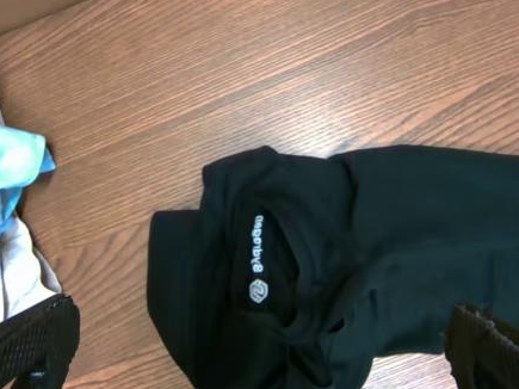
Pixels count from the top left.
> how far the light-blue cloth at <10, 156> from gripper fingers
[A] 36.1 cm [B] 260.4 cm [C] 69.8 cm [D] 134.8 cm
[A] 36.1 cm
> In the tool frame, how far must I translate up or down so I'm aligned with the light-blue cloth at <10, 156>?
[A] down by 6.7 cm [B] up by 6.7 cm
[A] down by 6.7 cm
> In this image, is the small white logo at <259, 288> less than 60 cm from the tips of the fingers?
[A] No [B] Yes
[B] Yes
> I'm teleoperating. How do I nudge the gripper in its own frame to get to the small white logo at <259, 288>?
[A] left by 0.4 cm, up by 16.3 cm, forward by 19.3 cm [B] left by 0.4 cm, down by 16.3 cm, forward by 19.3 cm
[B] left by 0.4 cm, down by 16.3 cm, forward by 19.3 cm
